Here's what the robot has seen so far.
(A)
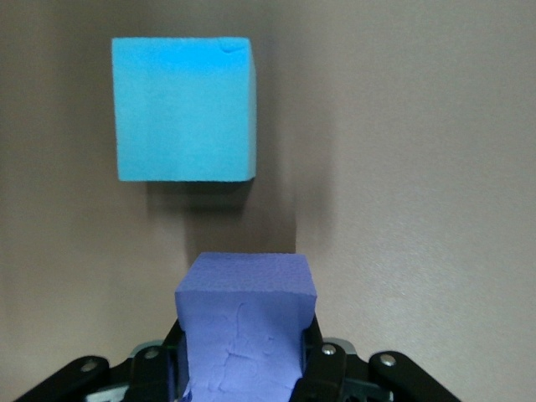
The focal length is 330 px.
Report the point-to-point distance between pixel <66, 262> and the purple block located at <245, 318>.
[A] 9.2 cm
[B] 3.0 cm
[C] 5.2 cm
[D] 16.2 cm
[D]
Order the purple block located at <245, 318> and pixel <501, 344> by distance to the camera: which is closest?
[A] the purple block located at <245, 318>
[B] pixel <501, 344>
[A]
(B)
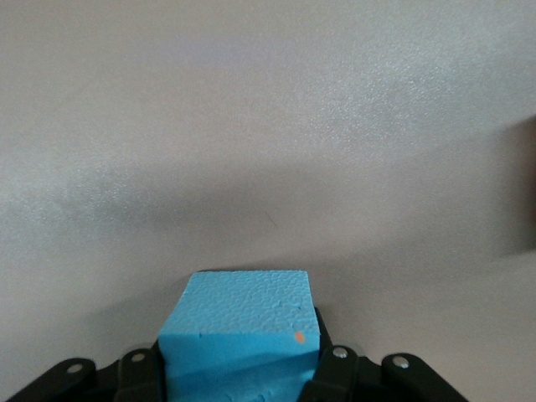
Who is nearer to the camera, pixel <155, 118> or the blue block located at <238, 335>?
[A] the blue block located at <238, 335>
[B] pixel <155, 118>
[A]
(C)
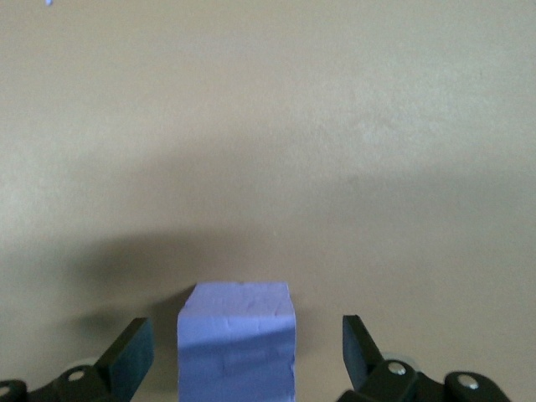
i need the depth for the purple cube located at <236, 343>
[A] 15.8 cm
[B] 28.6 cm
[A]
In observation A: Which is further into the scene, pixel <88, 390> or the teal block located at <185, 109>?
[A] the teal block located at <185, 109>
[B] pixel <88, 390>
[A]
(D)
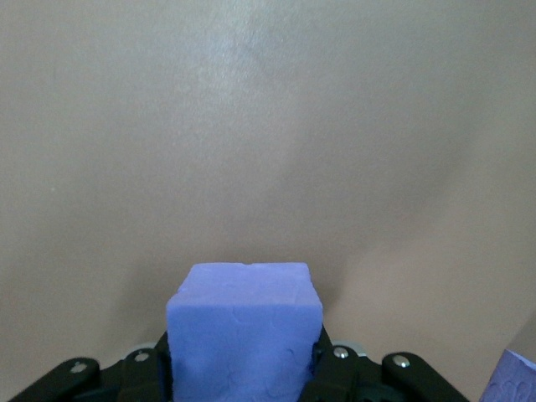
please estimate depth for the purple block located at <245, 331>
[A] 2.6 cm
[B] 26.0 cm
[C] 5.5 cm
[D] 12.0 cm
[D]
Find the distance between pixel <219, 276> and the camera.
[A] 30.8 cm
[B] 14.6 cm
[B]
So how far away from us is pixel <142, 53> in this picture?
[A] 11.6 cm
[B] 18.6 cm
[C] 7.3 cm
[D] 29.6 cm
[B]
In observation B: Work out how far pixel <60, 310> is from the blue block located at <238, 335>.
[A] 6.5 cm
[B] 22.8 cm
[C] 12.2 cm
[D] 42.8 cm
[C]
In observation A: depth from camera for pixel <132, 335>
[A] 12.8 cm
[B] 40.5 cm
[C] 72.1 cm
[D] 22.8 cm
[D]
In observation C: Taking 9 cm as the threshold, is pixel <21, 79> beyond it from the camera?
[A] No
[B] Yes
[B]
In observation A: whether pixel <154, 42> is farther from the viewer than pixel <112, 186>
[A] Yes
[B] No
[B]
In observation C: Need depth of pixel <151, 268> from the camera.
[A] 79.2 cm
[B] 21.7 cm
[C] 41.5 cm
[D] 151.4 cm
[B]
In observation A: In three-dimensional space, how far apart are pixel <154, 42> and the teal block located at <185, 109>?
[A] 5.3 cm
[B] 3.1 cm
[B]
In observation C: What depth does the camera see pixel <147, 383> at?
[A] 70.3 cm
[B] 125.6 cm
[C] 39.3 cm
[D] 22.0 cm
[D]
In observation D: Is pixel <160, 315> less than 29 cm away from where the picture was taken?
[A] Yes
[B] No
[A]
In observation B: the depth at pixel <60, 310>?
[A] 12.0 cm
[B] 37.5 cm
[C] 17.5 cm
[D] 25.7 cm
[C]
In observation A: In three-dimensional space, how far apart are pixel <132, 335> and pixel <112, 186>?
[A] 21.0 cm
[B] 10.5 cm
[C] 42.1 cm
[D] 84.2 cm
[B]
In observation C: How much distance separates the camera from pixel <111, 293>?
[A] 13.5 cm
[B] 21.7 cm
[B]
